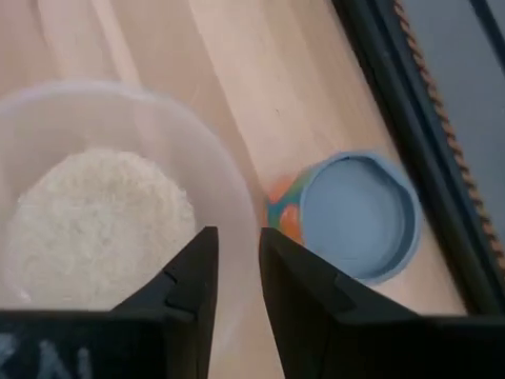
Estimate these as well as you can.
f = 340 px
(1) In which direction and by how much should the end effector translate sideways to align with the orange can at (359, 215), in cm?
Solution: right 6.5
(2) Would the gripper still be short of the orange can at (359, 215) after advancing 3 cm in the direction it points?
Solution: Yep
